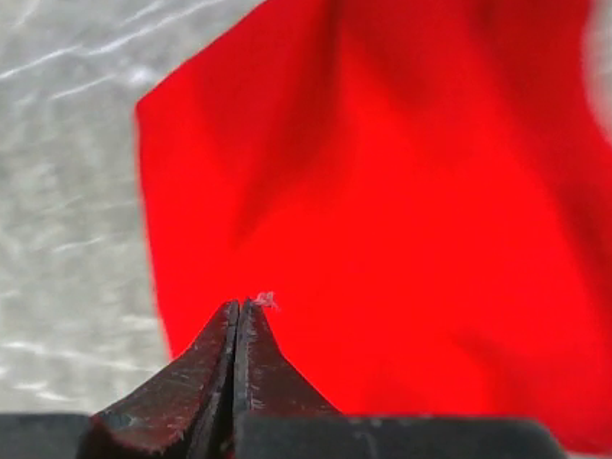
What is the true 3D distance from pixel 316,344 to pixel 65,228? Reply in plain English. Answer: I'd say 20.7cm.
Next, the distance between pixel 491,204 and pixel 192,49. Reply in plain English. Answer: It's about 19.4cm.
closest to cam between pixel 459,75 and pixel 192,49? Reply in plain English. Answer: Pixel 459,75, it seems.
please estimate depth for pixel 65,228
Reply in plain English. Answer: I'd estimate 36.7cm.
